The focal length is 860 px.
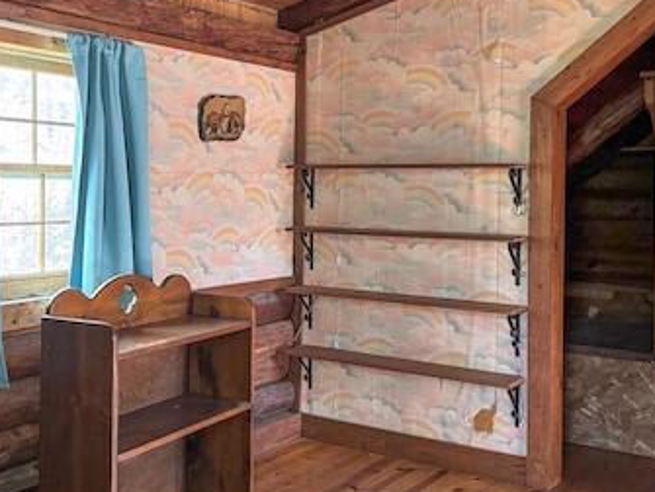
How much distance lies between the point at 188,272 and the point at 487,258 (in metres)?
1.57

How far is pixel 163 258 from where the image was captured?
13.9ft

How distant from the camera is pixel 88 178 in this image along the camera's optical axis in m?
3.61

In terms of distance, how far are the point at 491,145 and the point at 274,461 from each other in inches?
81.3

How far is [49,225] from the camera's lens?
12.2 ft

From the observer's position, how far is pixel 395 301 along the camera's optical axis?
15.7 ft

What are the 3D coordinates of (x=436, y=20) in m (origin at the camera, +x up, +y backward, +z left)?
(1.23, -4.71, -0.59)

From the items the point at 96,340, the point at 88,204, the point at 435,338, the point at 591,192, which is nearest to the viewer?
the point at 96,340

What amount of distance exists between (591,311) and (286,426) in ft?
8.83

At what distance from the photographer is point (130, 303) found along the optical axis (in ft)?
11.0

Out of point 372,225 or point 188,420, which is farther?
point 372,225

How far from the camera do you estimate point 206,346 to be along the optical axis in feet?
12.3

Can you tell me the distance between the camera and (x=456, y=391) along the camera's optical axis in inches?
188

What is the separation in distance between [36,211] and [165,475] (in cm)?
126

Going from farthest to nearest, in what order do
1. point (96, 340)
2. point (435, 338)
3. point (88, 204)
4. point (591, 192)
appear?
point (591, 192) → point (435, 338) → point (88, 204) → point (96, 340)

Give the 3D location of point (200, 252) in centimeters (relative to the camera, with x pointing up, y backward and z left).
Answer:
(-4, -449, 67)

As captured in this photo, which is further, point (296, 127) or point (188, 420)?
point (296, 127)

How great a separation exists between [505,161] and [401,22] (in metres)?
0.99

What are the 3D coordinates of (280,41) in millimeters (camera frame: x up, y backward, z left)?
(1191, -4969, 275)

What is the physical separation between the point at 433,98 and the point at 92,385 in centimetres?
261

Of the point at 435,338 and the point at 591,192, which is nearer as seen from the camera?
the point at 435,338

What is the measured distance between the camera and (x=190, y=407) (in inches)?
140

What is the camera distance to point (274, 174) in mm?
5045
